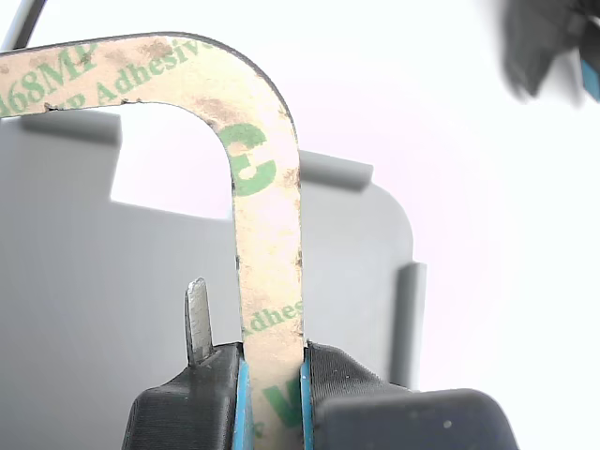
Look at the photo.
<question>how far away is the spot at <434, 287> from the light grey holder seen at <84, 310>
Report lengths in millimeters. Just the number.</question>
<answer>205</answer>
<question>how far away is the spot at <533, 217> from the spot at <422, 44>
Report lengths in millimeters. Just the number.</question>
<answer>142</answer>
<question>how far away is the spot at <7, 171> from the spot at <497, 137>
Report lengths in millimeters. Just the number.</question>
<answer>314</answer>
